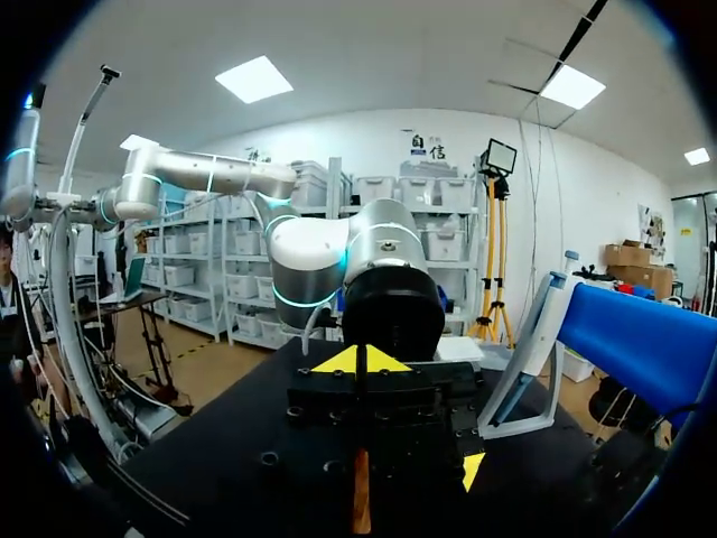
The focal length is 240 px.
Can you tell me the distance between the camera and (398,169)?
7.459ft

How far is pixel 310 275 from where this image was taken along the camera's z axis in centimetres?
29.0

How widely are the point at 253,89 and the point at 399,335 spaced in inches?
101.02

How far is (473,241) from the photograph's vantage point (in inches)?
76.37

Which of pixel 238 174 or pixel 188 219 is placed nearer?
pixel 238 174

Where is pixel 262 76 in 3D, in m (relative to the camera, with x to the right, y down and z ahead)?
(-0.919, -1.688, 1.515)

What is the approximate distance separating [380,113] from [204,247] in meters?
2.421

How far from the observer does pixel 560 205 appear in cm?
196.0

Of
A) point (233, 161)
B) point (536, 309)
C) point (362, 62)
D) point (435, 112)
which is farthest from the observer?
point (435, 112)

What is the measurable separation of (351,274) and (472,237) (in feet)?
6.548

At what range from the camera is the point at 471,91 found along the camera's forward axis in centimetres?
171.3

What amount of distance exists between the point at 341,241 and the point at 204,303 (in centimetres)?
294.6

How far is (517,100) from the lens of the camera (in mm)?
1630

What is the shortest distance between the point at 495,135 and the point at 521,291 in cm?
174.8

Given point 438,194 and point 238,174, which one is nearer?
point 238,174

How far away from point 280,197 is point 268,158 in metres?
2.391

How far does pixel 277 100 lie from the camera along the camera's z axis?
2.002 meters

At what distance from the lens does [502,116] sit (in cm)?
200.6

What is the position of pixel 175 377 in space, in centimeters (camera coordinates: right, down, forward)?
(-155.2, 95.1, 130.8)

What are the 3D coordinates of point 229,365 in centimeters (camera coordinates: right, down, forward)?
(-119.2, 92.2, 170.6)

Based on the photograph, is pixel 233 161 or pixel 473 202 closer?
pixel 233 161

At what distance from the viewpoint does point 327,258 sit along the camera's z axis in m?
0.292

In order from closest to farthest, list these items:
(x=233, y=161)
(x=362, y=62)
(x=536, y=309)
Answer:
(x=536, y=309) → (x=233, y=161) → (x=362, y=62)
